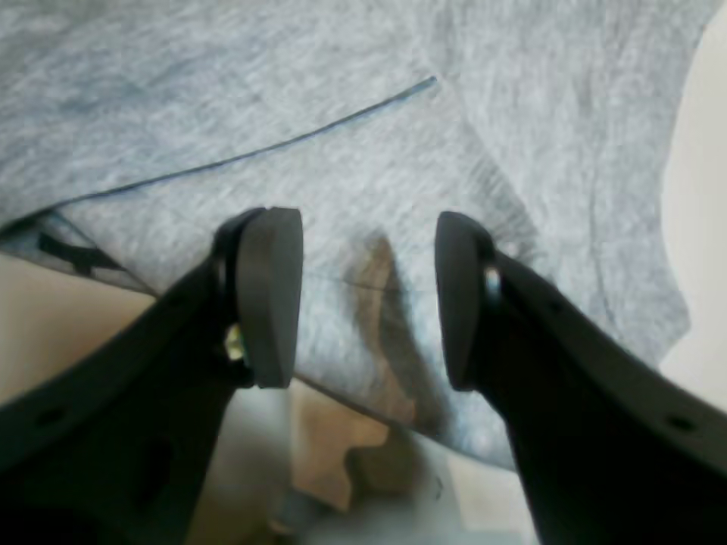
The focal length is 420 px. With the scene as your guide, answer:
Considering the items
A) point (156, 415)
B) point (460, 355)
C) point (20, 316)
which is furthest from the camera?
point (20, 316)

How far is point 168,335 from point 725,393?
0.191m

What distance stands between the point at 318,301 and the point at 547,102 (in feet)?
0.368

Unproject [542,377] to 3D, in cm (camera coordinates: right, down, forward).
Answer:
(3.1, 1.8, 7.3)

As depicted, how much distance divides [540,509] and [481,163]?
0.362 ft

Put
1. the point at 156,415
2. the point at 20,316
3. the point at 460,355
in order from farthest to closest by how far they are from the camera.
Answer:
1. the point at 20,316
2. the point at 460,355
3. the point at 156,415

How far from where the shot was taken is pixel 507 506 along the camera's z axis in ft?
0.464

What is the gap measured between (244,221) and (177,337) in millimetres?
30

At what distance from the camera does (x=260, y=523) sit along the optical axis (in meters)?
0.133

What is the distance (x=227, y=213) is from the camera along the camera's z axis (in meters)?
0.138

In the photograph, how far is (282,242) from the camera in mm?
92

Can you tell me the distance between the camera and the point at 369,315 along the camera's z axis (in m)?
0.141

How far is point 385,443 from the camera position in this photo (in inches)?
5.47

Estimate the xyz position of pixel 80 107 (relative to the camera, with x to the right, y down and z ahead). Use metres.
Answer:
(-0.082, -0.048, 0.119)

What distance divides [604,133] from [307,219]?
0.116 m

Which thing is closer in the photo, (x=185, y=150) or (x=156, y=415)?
(x=156, y=415)

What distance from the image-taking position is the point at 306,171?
0.143 m

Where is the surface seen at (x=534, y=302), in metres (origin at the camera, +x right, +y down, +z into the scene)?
(0.032, 0.006, 0.078)

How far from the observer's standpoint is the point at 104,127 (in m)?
0.123

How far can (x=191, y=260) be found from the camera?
0.436 ft

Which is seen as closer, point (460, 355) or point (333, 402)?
point (460, 355)

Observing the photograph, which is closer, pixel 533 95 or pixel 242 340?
pixel 242 340

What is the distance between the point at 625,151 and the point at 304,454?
16.0cm
